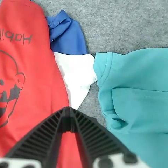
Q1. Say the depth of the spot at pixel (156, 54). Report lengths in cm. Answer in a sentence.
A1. The camera is separated from the spot at pixel (156, 54) by 24.9 cm.

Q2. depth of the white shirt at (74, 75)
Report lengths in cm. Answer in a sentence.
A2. Relative to the camera, the white shirt at (74, 75) sits at a depth of 24.9 cm.

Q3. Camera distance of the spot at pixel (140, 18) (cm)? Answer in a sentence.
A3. From the viewpoint of this photo, the spot at pixel (140, 18) is 28.6 cm away.

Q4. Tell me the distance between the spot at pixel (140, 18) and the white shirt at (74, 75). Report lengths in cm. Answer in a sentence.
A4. From the spot at pixel (140, 18) to the white shirt at (74, 75) it is 15.8 cm.

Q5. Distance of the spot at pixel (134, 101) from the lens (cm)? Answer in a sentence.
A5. The depth of the spot at pixel (134, 101) is 24.3 cm.

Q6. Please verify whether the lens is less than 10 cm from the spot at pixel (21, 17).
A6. No

